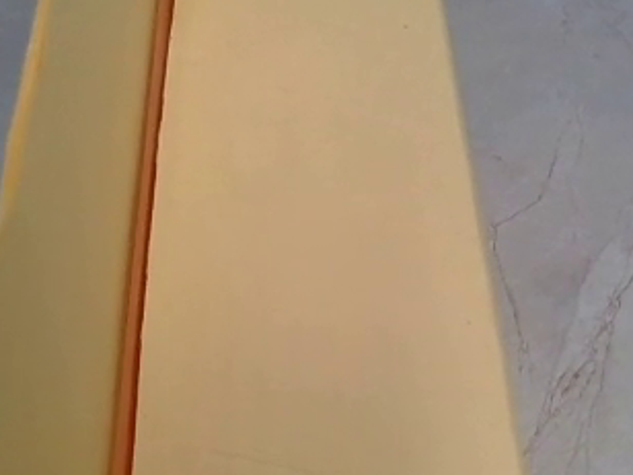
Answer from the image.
Farther one, the spot at column 134, row 346 or the spot at column 387, row 54?
Options: the spot at column 134, row 346 | the spot at column 387, row 54
the spot at column 387, row 54
What's the z-distance of the spot at column 453, row 315 from the camera?
Options: 5.1 centimeters | 8.7 centimeters
8.7 centimeters
What's the distance from my viewpoint to the spot at column 42, row 350?
Options: 15.8 centimeters | 7.2 centimeters | 10.7 centimeters | 4.9 centimeters
7.2 centimeters
What depth does the camera see the spot at column 136, row 83 at?
Options: 11.0 centimeters | 19.6 centimeters | 3.5 centimeters | 6.2 centimeters
11.0 centimeters
Between the spot at column 146, row 142 and the spot at column 599, row 274, which is further from where the shot was taken?
Options: the spot at column 599, row 274 | the spot at column 146, row 142
the spot at column 599, row 274
